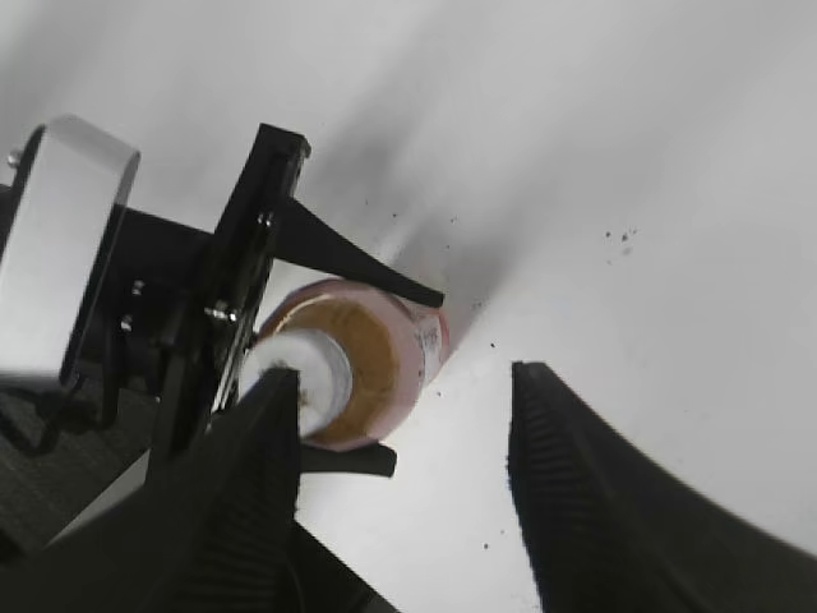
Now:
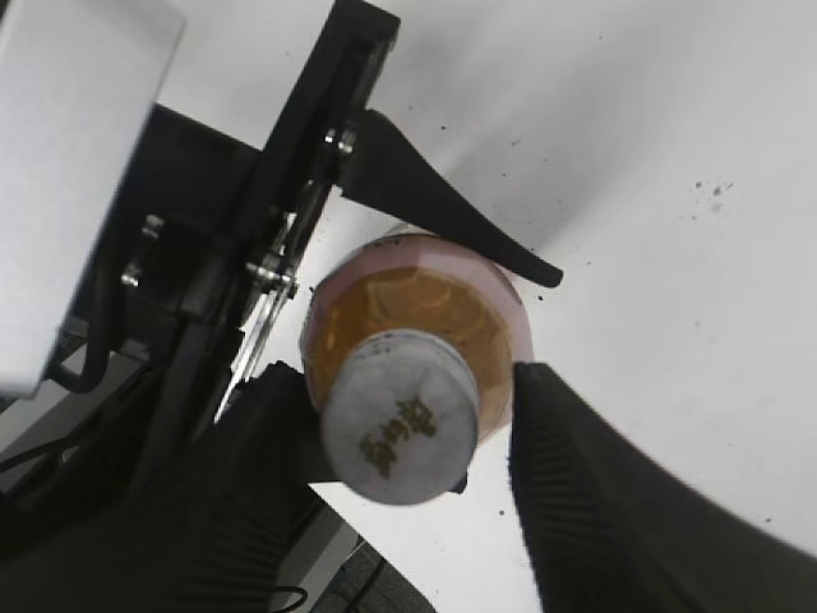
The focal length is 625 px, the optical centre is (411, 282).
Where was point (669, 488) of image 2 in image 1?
on the gripper
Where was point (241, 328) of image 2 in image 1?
[216, 367]
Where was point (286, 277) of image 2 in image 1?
[234, 316]
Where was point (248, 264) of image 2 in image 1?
[205, 309]
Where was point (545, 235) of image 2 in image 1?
[486, 292]
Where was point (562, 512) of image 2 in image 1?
on the gripper
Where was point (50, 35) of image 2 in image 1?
[57, 166]
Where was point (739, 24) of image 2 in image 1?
[612, 104]
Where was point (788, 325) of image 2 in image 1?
[708, 339]
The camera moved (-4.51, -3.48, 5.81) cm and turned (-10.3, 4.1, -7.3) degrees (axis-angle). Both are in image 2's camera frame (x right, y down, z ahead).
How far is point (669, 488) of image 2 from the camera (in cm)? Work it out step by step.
Same point in image 1: it moves with the camera, so can't triangulate
Depth by eye ≈ 7.8 cm
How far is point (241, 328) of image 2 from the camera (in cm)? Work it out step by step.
Same point in image 1: (216, 367)
Lens distortion: small
Corrected for the turn = (216, 367) rotated by (10.3, -4.1, 7.3) degrees = (164, 226)
Disparity in y = 226 − 328 = -102 px
Pixels from centre = 226 − 282 = -56 px
Depth = (focal length × move down − pixels from centre × move ahead) / disparity = (625 × (-3.48) − (-56) × 5.81) / (-102) = (-2175 − (-325.36)) / (-102) = -1849.64 / (-102) = 18.1 cm
